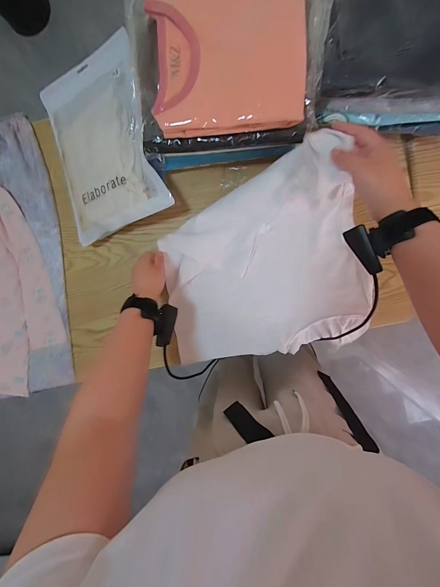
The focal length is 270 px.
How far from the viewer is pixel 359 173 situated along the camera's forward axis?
0.339 metres

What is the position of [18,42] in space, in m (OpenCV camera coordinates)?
(-1.061, -1.320, 1.330)

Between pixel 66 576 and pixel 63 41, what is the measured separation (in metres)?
2.148

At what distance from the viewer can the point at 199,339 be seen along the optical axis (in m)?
0.593

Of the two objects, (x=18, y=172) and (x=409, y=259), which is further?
(x=18, y=172)

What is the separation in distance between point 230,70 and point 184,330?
473 mm

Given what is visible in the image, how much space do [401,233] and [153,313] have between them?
1.168 ft

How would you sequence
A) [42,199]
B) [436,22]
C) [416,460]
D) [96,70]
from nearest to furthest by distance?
[436,22], [96,70], [42,199], [416,460]

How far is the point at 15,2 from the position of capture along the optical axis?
1.195 meters

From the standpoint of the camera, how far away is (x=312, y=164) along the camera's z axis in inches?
16.22

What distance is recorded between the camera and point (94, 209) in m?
0.518

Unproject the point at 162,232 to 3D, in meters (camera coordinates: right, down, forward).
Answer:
(-0.127, -0.135, 0.582)

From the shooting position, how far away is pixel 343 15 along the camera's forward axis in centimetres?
38.5

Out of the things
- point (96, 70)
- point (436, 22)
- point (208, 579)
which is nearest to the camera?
point (208, 579)

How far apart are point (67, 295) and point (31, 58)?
1.637m

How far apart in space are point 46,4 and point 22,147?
1443mm

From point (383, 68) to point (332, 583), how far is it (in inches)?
22.29

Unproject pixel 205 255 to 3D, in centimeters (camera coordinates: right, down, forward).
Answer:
(-3.3, -8.3, 56.9)

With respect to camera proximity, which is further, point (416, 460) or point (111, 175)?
point (416, 460)

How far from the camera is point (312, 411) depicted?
1.457ft

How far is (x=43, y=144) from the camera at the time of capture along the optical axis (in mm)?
578

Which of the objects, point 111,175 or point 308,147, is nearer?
point 308,147

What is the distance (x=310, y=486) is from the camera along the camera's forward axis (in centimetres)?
20.6
